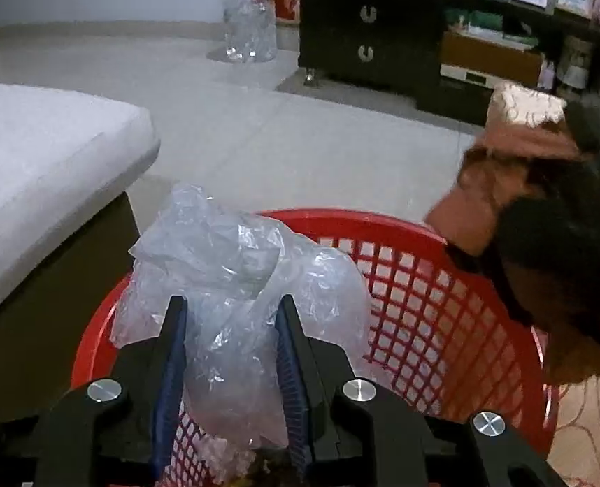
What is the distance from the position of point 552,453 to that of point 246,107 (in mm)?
1379

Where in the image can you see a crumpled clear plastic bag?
(236, 293)

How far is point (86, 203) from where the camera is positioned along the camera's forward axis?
396 mm

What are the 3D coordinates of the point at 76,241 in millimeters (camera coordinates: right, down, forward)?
(-242, 1, 428)

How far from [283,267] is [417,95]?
4.827 ft

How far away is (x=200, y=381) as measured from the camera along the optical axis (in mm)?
113

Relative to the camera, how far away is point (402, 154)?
4.010 ft

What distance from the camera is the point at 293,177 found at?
1.111 metres

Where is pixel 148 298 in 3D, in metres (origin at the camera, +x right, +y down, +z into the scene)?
(-0.042, 0.016, 0.116)

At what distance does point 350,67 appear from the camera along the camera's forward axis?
1.423 meters

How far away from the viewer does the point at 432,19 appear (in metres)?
1.232

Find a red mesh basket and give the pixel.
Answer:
(431, 300)

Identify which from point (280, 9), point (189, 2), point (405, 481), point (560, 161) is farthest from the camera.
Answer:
point (189, 2)

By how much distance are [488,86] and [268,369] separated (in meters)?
1.486

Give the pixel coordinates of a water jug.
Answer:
[250,20]

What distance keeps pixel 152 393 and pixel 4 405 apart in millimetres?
445

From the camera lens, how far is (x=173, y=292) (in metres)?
0.112

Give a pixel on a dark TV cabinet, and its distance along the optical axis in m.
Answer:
(429,46), 1.297 m

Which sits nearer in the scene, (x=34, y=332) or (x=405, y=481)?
(x=405, y=481)

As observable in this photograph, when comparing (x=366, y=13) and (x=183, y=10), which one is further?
(x=183, y=10)

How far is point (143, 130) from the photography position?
45.5 centimetres
